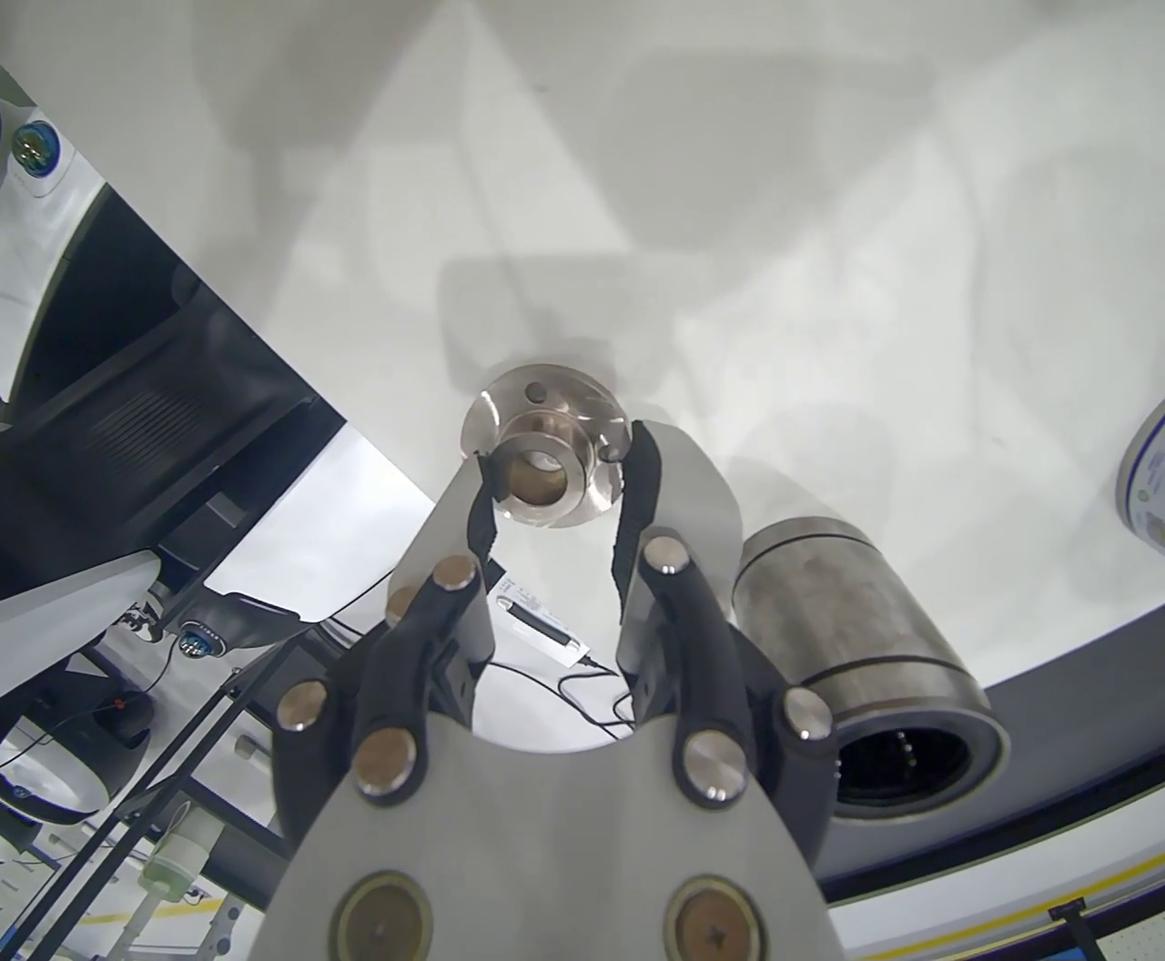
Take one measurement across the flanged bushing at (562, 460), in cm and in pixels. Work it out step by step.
Physical span ≈ 5.2 cm
Endpoints: (503, 373), (600, 515)
Apparent span = sqrt((600 - 503)^2 + (515 - 373)^2) = 172 px
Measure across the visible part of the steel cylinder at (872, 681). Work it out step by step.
Physical span ≈ 8.5 cm
Endpoints: (791, 518), (937, 809)
Apparent span = sqrt((937 - 791)^2 + (809 - 518)^2) = 326 px
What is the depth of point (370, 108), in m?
0.112
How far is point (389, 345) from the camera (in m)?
0.142
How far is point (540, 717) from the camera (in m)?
1.109
